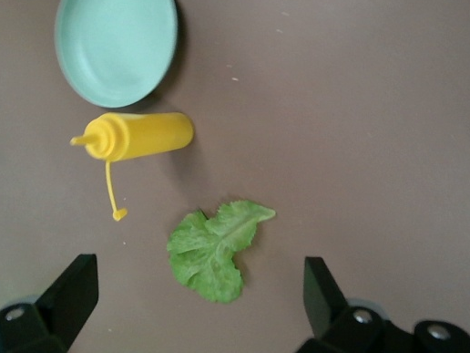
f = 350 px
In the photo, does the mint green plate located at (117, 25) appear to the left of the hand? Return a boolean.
True
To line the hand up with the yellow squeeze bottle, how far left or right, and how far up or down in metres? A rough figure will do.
Left 0.09 m, up 0.04 m
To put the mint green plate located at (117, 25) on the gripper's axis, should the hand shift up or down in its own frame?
Up
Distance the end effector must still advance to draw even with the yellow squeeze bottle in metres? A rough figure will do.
0.17 m
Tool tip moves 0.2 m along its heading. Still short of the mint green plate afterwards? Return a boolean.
True
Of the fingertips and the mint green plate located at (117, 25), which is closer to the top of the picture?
The mint green plate located at (117, 25)
